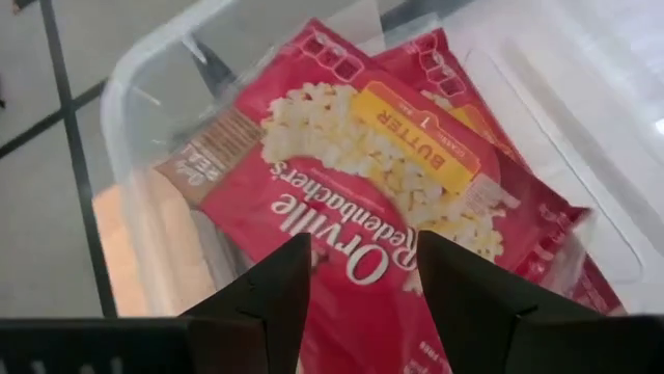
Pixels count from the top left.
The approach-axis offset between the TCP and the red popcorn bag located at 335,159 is 0.055 m.
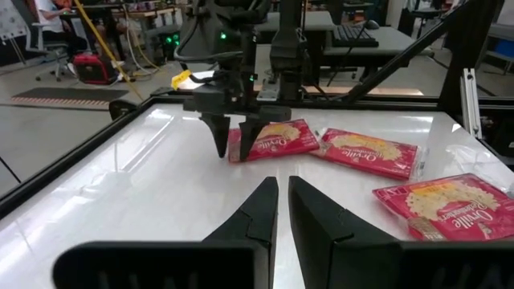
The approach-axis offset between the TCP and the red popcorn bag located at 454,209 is 0.175 m.
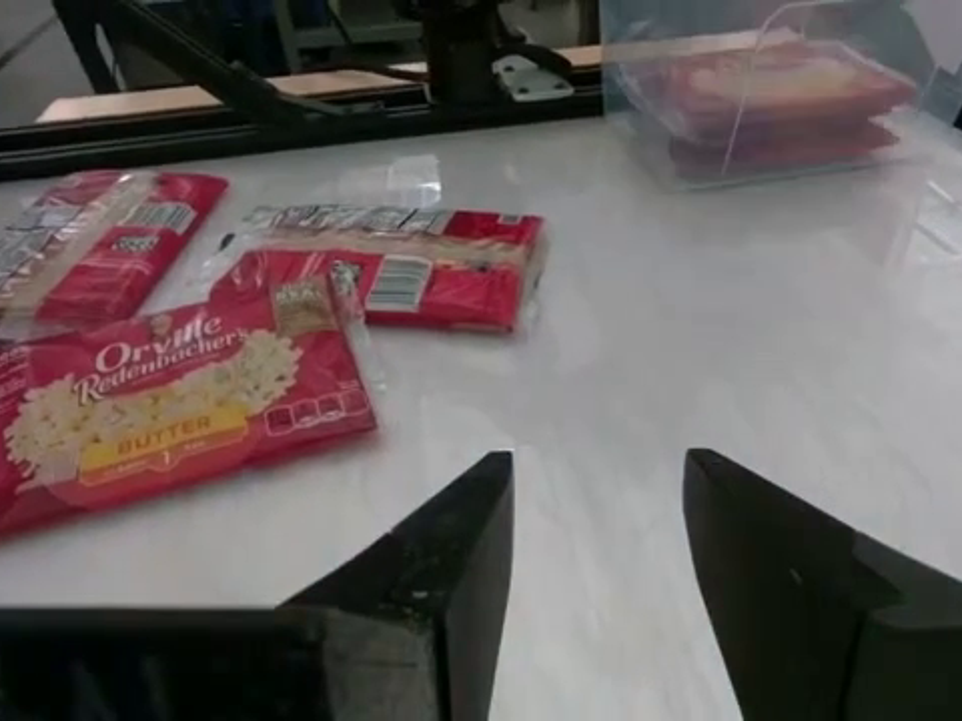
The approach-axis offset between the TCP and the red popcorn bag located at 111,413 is 0.134 m.
